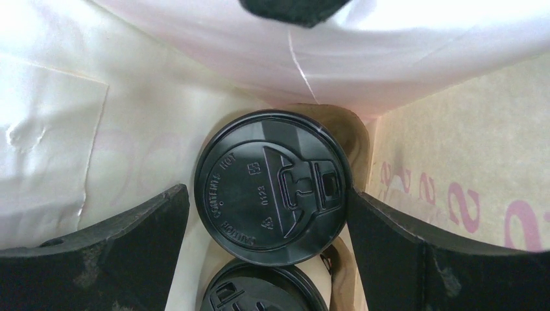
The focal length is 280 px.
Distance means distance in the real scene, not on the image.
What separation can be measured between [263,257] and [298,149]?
6.0 centimetres

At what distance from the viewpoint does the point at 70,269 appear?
6.2cm

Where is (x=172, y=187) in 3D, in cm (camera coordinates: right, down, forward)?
(-5.0, 1.4, 14.1)

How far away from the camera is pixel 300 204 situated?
5.77 inches

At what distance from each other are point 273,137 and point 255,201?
0.035 m

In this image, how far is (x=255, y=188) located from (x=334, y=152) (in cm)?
4.6

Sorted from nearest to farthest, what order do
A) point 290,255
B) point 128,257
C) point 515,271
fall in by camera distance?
1. point 515,271
2. point 128,257
3. point 290,255

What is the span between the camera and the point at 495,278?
5.1cm

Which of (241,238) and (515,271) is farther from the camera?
(241,238)

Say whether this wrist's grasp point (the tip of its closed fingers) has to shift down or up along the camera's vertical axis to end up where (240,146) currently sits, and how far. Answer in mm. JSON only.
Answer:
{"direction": "up", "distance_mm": 24}

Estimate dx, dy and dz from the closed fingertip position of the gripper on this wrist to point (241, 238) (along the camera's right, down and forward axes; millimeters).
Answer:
(-13, 24, 0)

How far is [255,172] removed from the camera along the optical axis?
14.7 cm

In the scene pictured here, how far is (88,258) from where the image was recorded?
68 millimetres

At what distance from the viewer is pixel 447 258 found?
0.209 ft

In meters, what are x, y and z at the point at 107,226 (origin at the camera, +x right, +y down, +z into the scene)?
(-0.054, 0.022, 0.091)

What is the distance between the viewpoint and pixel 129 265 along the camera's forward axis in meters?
0.088

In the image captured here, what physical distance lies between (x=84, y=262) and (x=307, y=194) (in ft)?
0.335

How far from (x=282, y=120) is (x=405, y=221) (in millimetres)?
77

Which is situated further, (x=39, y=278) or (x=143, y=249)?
(x=143, y=249)

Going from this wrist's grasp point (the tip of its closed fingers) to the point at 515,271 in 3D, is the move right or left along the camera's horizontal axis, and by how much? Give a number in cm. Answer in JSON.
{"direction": "right", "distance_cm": 4.4}

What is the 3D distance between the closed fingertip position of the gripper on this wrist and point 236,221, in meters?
0.022

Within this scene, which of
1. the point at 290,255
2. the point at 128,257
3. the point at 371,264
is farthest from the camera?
the point at 290,255

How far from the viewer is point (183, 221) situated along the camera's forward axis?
0.466ft

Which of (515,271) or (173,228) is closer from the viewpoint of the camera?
(515,271)

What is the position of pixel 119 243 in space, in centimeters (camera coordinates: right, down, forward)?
(-4.5, 2.5, 8.2)

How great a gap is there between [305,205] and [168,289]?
7.5 centimetres

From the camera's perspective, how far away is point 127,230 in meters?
0.087
